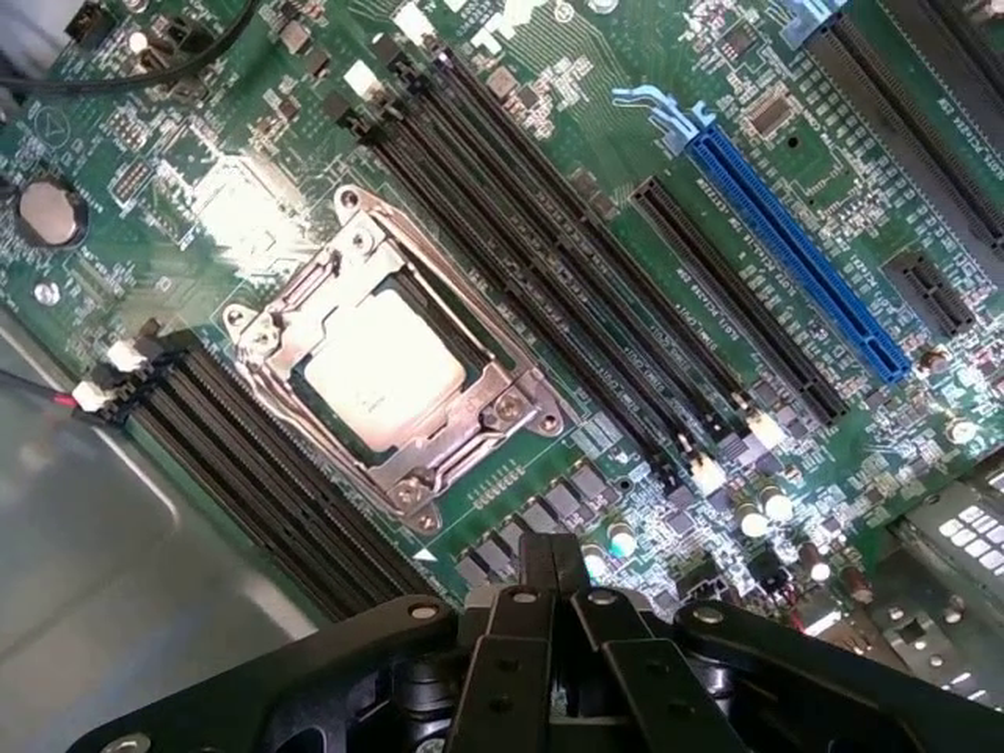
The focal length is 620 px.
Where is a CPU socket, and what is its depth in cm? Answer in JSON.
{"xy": [378, 353], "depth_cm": 19.5}
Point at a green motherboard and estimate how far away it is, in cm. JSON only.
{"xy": [207, 189], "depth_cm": 19.7}
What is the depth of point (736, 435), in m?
0.174
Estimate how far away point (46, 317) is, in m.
0.216
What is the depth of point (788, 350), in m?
0.176
